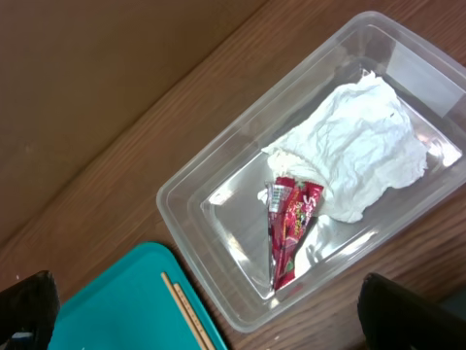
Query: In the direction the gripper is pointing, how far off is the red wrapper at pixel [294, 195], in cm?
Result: 25.0
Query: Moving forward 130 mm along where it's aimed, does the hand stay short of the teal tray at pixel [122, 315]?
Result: Yep.
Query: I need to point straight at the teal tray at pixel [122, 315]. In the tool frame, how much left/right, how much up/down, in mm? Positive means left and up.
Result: [+131, -327]
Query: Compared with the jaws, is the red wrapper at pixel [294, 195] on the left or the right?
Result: right
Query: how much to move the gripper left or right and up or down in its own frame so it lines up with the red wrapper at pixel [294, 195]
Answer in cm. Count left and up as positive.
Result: [-10.0, -10.4]
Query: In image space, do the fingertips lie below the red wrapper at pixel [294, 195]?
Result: Yep.
